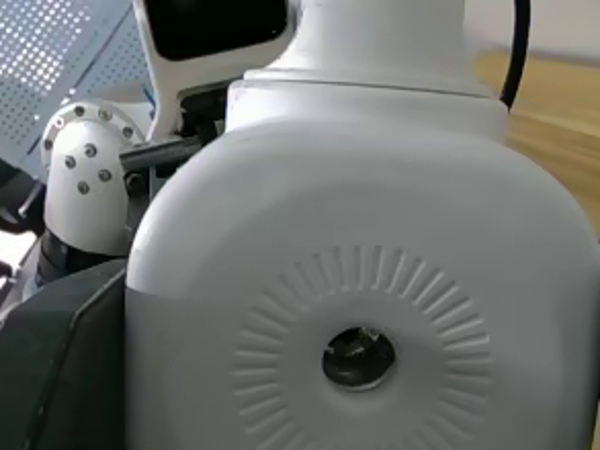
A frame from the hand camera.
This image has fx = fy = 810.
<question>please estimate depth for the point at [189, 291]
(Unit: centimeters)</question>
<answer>~8.9 centimeters</answer>
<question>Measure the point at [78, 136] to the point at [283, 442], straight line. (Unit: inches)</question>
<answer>~11.1 inches</answer>
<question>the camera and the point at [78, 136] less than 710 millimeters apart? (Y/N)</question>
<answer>Y</answer>
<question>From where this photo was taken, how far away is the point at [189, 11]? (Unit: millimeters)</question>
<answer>~219 millimeters</answer>
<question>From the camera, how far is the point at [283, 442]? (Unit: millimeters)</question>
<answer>~93 millimeters</answer>
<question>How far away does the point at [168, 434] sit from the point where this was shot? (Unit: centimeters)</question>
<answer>~9.2 centimeters</answer>
